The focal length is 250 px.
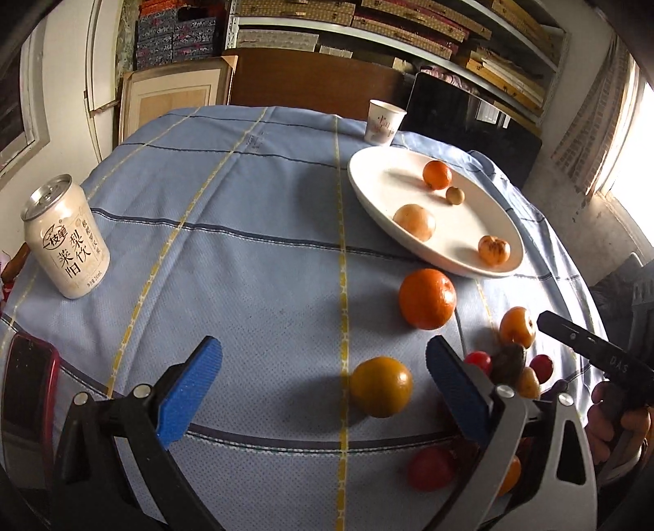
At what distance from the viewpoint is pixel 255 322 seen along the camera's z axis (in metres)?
0.170

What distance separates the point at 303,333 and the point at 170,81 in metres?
1.382

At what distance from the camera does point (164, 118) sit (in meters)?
0.382

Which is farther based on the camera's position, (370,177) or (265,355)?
(370,177)

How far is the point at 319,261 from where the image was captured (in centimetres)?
21.8

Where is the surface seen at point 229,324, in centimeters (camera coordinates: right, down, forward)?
(-6.5, 3.9, 16.5)

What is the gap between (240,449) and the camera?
11.3 cm

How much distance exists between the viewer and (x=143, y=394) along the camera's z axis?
61 millimetres

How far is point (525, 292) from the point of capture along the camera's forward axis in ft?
0.840

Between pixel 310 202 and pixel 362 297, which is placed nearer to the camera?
pixel 362 297

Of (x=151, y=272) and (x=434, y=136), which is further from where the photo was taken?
(x=434, y=136)

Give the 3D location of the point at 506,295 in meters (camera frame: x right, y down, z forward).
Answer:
(0.219, 0.032, 0.243)

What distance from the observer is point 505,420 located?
0.161ft

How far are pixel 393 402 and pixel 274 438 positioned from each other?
73 millimetres

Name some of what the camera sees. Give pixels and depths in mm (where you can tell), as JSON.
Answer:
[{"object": "round table", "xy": [254, 228], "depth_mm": 228}, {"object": "pale framed panel", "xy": [171, 97], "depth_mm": 859}, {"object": "window", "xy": [637, 135]}, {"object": "brown wooden board", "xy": [310, 82], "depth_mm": 974}]

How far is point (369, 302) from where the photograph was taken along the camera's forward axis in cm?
20.0

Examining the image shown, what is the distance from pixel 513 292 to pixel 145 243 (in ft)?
1.348

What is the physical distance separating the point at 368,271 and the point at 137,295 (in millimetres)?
198
